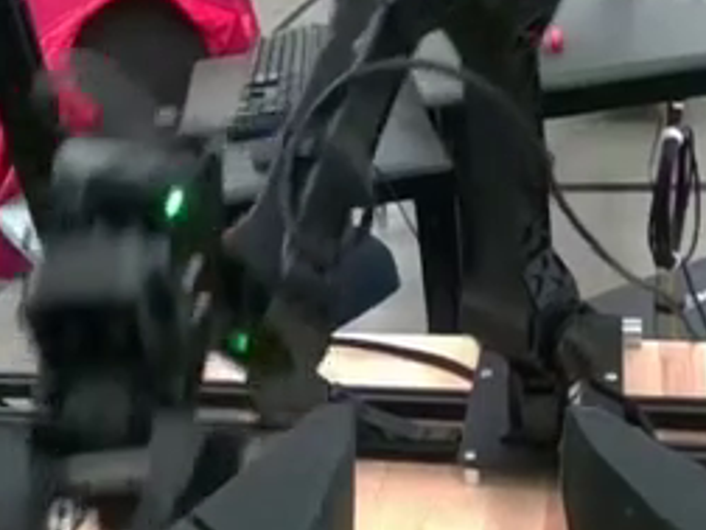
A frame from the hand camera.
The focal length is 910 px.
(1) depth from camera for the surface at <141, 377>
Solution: Maybe 364 millimetres.
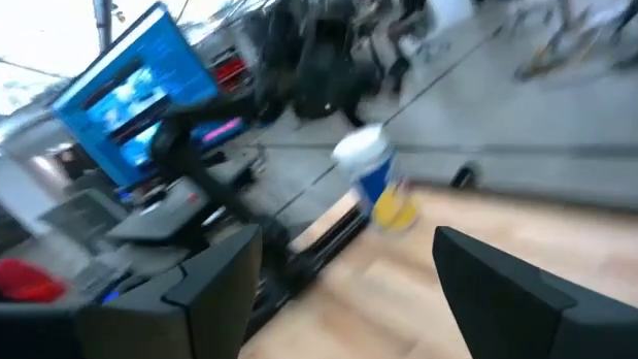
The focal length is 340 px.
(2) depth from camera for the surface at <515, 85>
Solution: Maybe 3145 millimetres.
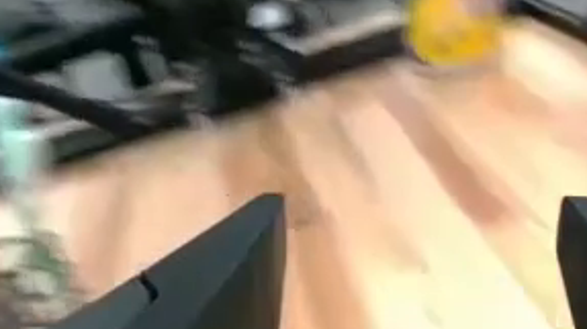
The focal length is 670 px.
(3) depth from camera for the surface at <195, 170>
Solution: Maybe 689 millimetres.
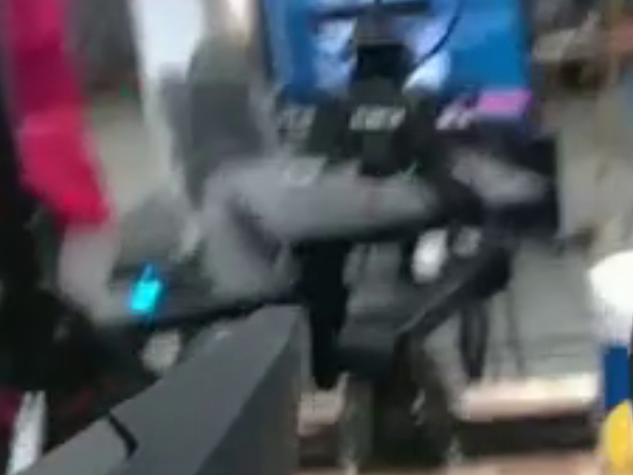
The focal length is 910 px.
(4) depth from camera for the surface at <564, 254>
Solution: Maybe 4219 millimetres.
